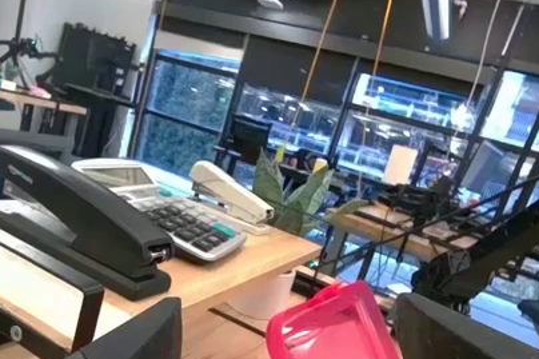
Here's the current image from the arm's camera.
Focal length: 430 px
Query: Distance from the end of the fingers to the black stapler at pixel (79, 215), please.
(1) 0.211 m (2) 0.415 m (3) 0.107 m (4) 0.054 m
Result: (1)
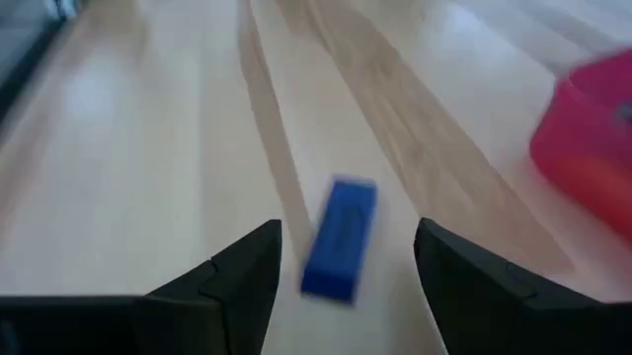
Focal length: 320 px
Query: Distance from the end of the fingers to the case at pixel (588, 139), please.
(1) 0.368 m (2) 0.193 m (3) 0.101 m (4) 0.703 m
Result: (3)
